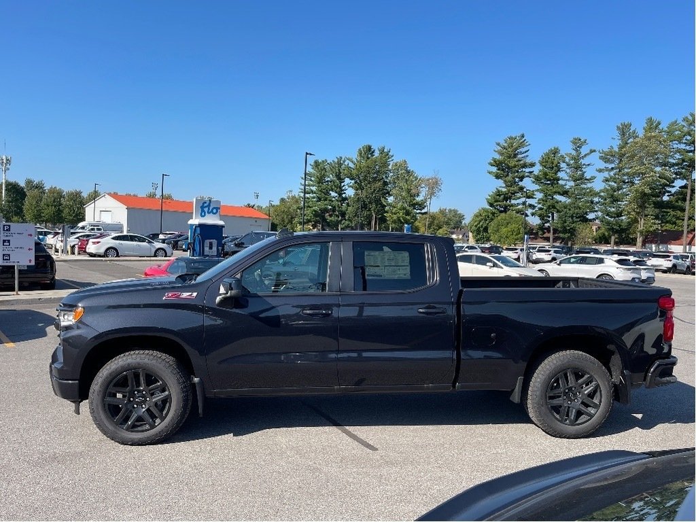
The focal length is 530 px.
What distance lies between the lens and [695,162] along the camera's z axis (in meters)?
56.7

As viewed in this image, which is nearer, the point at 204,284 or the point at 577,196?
the point at 204,284

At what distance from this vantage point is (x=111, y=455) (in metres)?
4.30

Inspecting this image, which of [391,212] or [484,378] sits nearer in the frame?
[484,378]

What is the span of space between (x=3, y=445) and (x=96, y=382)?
0.89 meters

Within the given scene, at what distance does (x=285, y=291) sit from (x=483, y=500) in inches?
110

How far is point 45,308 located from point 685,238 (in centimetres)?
5767

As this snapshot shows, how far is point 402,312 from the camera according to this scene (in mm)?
4688

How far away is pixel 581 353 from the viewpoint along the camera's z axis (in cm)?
495

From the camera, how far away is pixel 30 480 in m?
3.81

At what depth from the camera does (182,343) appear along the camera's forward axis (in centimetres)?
452

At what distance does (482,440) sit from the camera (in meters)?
4.82

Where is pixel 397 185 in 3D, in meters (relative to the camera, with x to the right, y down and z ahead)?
(6.80, -10.46, 73.31)

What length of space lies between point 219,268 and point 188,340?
2.38 ft

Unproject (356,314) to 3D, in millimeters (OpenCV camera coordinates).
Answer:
(74, 466, 4637)

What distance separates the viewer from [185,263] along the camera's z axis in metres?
12.1

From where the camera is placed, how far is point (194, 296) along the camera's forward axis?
456 cm

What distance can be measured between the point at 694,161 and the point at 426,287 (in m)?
65.6

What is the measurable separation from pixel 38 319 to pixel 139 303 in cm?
748

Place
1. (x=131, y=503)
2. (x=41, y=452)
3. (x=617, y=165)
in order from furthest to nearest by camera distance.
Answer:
(x=617, y=165)
(x=41, y=452)
(x=131, y=503)

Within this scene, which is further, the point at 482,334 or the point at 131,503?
the point at 482,334

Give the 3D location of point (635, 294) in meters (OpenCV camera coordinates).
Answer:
(2.72, 0.32, 5.02)

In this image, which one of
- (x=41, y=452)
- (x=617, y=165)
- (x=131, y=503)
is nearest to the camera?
(x=131, y=503)
